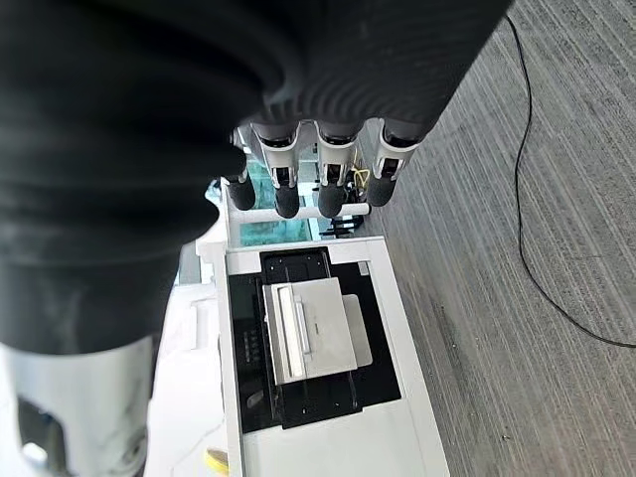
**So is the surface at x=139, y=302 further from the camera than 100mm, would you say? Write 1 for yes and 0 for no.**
0

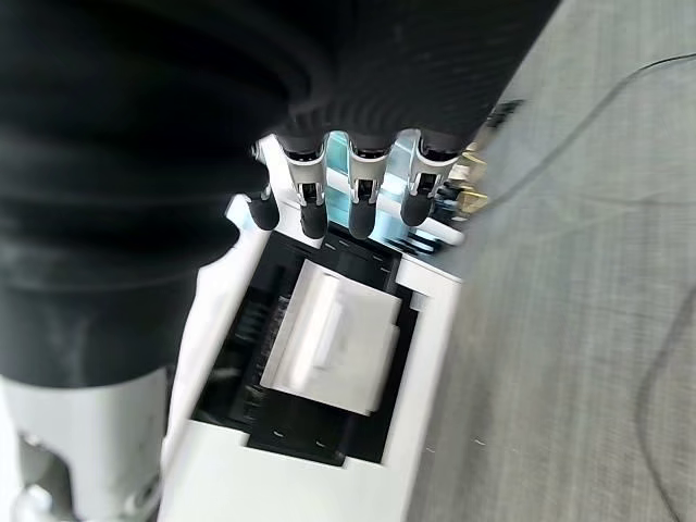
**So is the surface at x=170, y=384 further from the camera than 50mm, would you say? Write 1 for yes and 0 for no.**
1

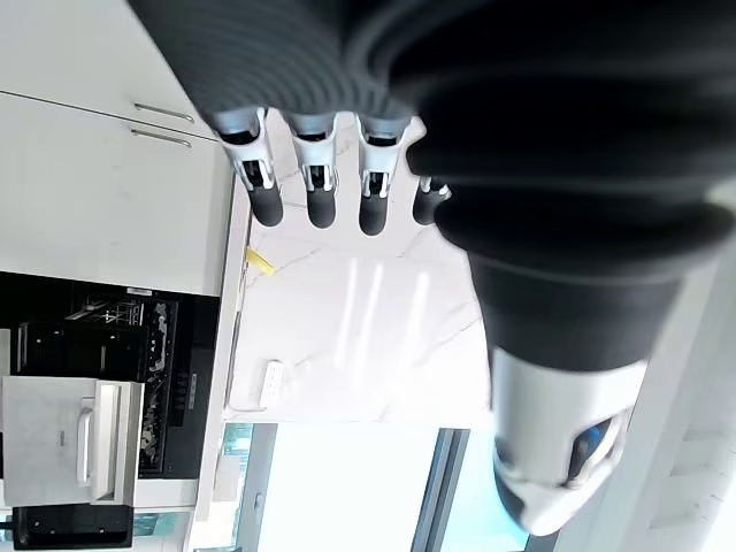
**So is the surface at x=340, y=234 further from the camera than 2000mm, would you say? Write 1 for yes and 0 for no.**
0

